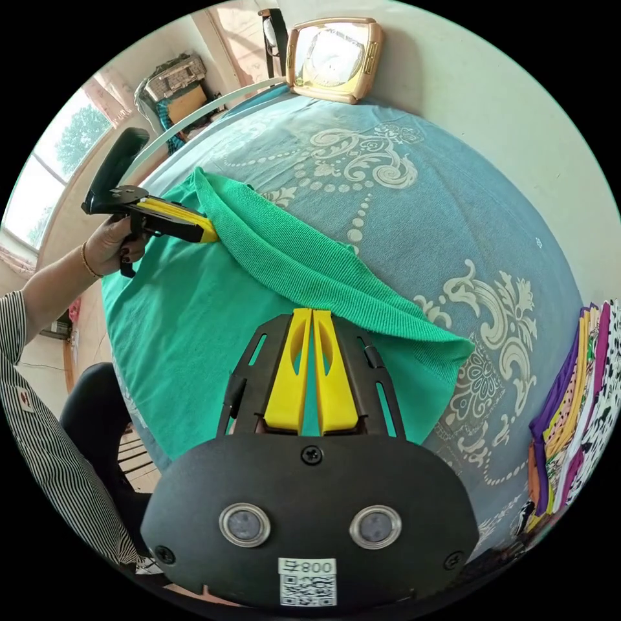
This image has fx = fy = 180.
From the camera, how far is pixel column 268, row 164? [cm] Roughly is fine. About 27 centimeters from the camera.
What distance is pixel column 226, row 165 from the camera at? [cm] Roughly is fine. About 29 centimeters.
Can you measure pixel column 372, row 251 to pixel column 268, row 164? [cm] Roughly is fine. Around 27 centimeters.
What's the straight distance from pixel column 226, row 165 over to pixel column 328, row 180? [cm] Roughly is fine. About 25 centimeters apart.
